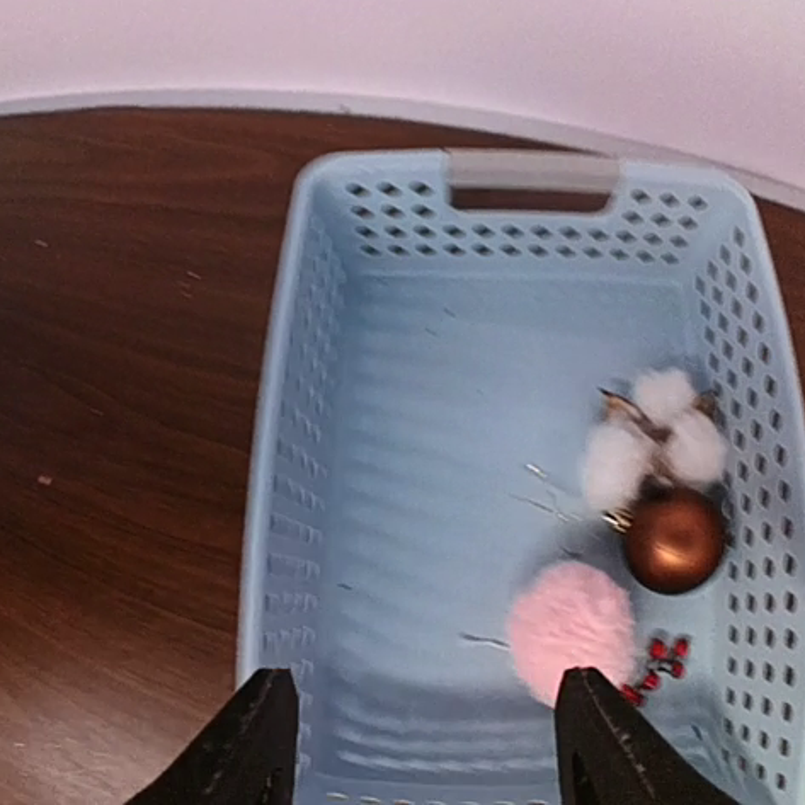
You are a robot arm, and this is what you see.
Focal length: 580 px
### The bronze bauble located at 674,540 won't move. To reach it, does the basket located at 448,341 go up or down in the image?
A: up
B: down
B

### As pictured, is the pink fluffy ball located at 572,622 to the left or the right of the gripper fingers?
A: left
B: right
B

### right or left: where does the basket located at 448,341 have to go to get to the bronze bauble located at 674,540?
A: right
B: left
A

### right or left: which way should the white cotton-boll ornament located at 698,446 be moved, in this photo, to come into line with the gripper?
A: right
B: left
B

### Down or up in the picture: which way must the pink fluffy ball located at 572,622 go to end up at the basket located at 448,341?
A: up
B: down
A

